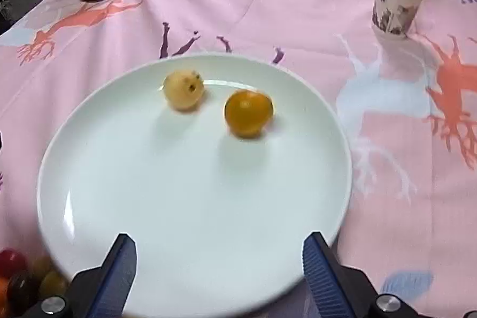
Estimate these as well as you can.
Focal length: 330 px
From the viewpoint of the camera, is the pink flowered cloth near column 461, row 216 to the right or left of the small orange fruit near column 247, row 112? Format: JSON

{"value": "right"}

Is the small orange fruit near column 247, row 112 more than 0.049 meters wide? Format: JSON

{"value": false}

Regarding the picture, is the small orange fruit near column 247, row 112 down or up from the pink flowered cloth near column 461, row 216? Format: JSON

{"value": "up"}

